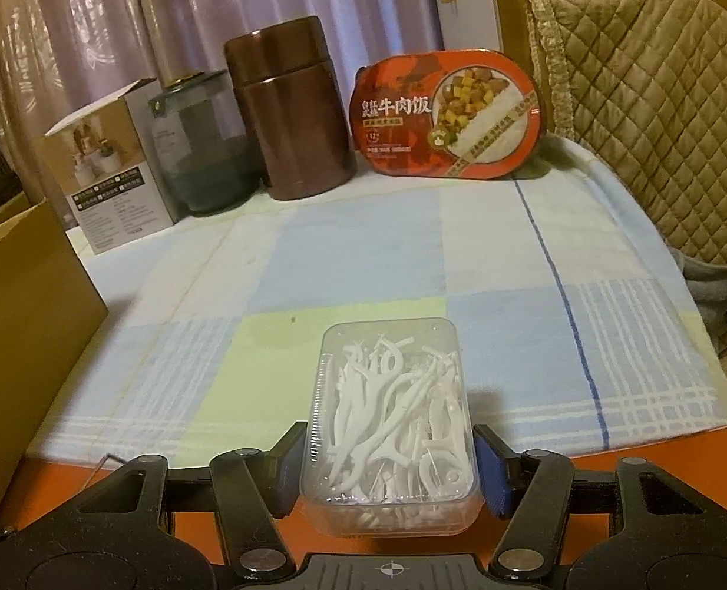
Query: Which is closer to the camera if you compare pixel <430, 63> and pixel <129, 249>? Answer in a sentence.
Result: Looking at pixel <430, 63> and pixel <129, 249>, what sits nearer the lens is pixel <430, 63>.
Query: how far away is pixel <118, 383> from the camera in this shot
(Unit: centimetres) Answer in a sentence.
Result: Along the camera's viewing axis, pixel <118, 383> is 29.7 centimeters out.
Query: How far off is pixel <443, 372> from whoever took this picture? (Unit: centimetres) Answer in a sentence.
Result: The image puts pixel <443, 372> at a depth of 14.4 centimeters.
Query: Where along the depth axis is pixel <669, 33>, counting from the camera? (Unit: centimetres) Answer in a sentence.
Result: The distance from the camera to pixel <669, 33> comes out to 36.0 centimeters.
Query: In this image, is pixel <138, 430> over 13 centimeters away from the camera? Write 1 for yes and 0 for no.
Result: 1
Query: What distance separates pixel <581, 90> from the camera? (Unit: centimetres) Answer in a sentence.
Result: The depth at pixel <581, 90> is 41.9 centimeters.
